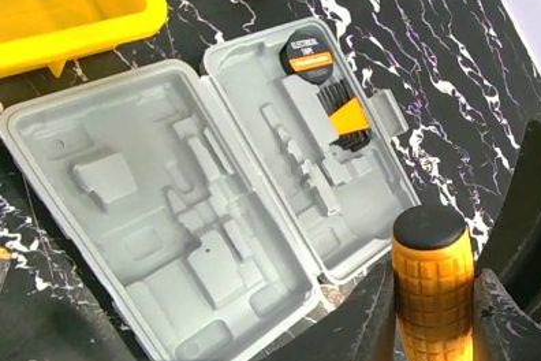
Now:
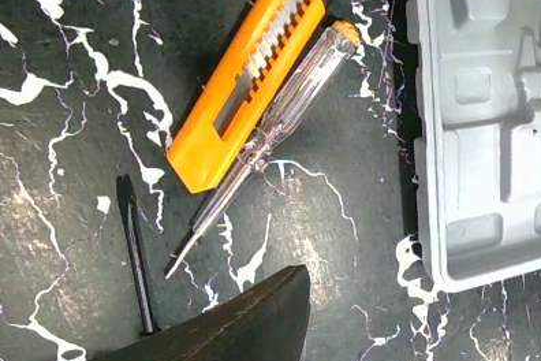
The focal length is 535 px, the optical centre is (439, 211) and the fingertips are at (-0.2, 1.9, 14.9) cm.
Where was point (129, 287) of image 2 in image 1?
out of view
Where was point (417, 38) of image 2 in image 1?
[67, 235]
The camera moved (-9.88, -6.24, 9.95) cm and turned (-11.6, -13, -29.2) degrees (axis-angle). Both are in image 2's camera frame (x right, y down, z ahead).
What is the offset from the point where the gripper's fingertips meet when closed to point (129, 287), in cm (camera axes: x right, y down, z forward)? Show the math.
Match in image 1: out of view, so can't triangulate
Depth by eye ≈ 22.3 cm
Right of the camera ≈ -13.1 cm
Down from the camera ≈ 3.2 cm
Offset = (right, down, depth) - fingertips = (-13.1, 3.2, 22.3) - (-0.2, 1.9, 14.9) = (-12.9, 1.3, 7.4) cm
Is that point where the fingertips would close? no
